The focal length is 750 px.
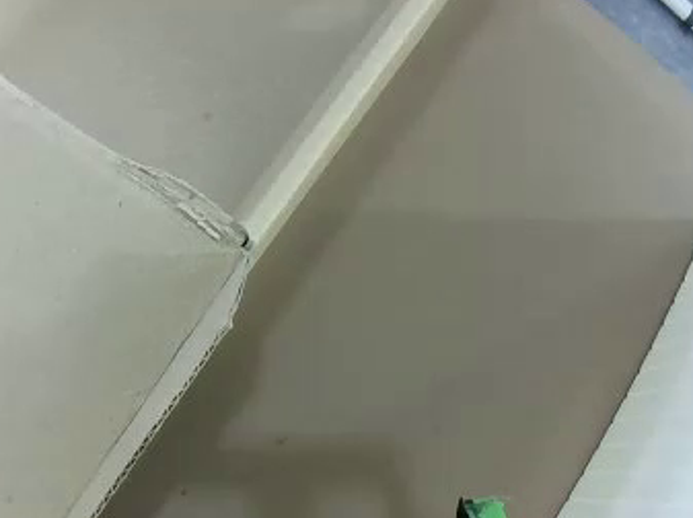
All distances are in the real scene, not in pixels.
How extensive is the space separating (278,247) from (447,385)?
0.247 ft

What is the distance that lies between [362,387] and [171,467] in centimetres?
7.0

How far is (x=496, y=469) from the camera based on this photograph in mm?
251

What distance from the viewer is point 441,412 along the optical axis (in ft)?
0.830

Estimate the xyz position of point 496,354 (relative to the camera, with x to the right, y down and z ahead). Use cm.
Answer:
(5.3, 3.3, 26.0)

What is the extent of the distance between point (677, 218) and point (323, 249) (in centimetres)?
14.2

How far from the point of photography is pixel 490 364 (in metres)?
0.258

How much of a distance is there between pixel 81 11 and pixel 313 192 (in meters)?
0.111

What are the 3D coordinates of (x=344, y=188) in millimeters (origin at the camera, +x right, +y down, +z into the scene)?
(0, -25, 266)

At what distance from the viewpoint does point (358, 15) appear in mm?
275

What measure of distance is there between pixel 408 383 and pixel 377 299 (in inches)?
1.22

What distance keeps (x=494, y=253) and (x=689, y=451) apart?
100mm

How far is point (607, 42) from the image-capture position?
0.290 metres

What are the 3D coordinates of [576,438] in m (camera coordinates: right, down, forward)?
(0.084, 0.063, 0.257)

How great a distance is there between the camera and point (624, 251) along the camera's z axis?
27.4cm

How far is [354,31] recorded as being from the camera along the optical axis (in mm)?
273

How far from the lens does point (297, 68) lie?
0.268 metres

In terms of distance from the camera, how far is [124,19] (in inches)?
10.27
